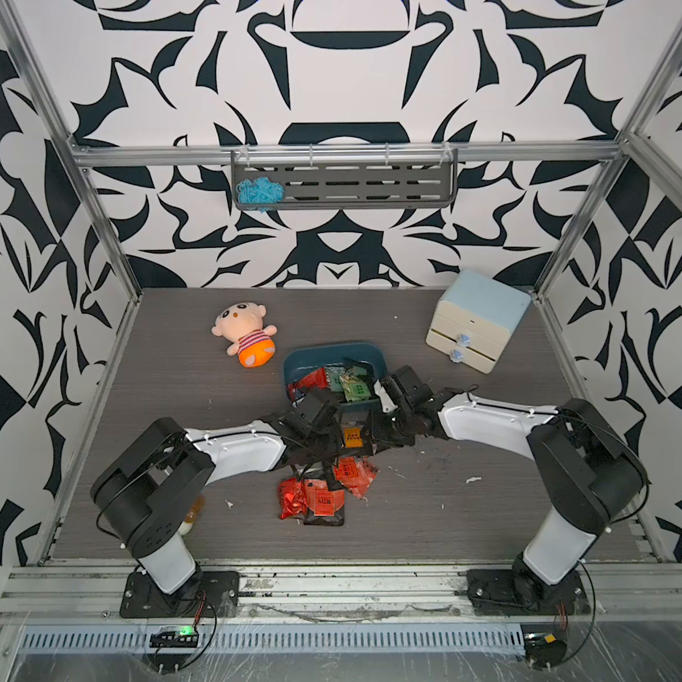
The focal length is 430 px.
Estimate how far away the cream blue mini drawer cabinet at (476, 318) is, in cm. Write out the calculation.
Actual size ≈ 20.7 cm
Edges: (454, 357), (497, 279)
Size in the image = √((497 - 454)² + (357 - 279)²) = 89 px
Depth = focal length × actual size / size in the image = 430 × 20.7 / 89 = 100.0 cm
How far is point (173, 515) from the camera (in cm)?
46.3
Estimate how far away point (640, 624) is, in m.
0.735
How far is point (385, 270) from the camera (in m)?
1.226
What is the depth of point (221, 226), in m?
1.109
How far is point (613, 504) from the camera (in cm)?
47.0
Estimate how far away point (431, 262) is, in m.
1.207
